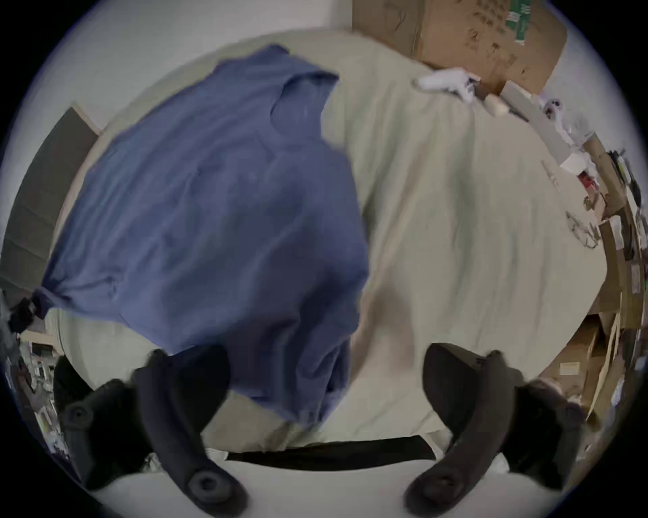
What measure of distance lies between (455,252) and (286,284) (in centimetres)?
11.8

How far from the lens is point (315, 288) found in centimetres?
11.3

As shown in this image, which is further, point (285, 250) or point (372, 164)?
point (372, 164)

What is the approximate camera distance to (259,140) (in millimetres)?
123

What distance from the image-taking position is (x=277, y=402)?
9.6 centimetres

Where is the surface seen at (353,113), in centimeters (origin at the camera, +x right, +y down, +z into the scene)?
(2.9, -14.3, 15.2)

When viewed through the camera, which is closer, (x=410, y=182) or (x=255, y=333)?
(x=255, y=333)

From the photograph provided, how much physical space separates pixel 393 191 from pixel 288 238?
8.1cm

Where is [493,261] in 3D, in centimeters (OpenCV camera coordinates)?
(13.5, 0.2, 11.3)

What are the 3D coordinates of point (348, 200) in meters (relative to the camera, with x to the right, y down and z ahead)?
(0.016, -0.038, 0.119)

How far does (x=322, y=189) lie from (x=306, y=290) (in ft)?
0.21

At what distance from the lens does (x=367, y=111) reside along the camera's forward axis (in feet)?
0.51

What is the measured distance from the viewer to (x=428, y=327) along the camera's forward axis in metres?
0.11

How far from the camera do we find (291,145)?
12.4cm

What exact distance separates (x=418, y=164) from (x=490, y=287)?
116mm

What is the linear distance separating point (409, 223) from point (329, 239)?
5.8 centimetres

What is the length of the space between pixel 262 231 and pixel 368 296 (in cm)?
7.9

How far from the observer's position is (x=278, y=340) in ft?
0.34

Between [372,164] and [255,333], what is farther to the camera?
[372,164]

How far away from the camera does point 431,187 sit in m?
0.13

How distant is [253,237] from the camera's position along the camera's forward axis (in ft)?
0.38
